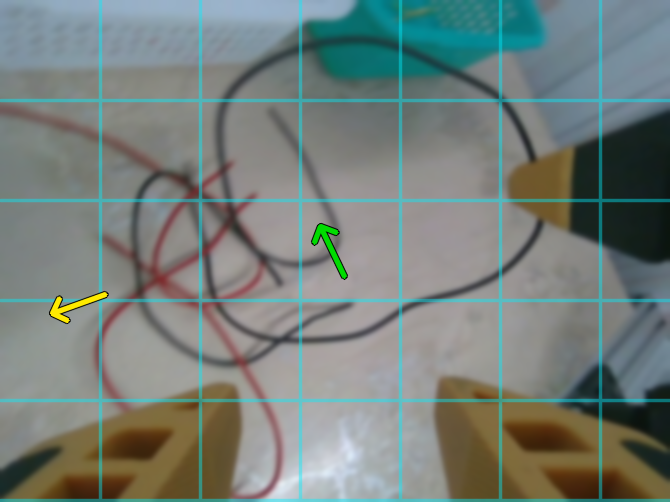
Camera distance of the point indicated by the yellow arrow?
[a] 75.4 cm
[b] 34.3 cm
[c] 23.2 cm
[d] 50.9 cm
[c]
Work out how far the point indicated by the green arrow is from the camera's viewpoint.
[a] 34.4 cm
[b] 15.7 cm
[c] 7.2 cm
[a]
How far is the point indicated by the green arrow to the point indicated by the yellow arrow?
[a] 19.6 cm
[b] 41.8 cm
[a]
